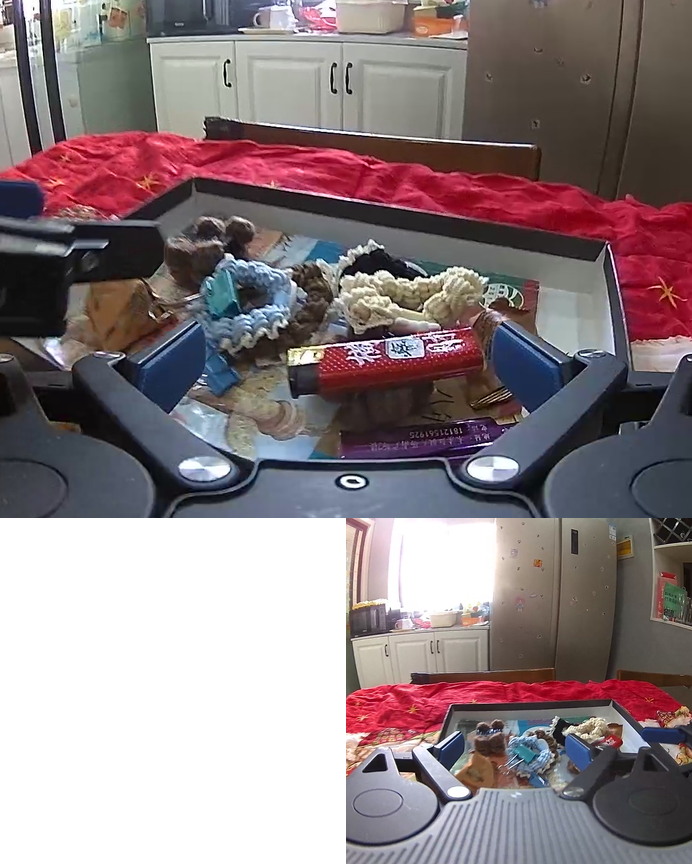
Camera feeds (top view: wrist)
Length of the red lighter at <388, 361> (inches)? 3.1
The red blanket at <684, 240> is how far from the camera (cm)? 35.5
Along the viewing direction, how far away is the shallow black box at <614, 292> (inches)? 9.6
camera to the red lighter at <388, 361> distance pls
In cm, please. 19.2
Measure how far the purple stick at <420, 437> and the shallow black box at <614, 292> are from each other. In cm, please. 14.1
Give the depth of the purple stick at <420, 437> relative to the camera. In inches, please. 7.3
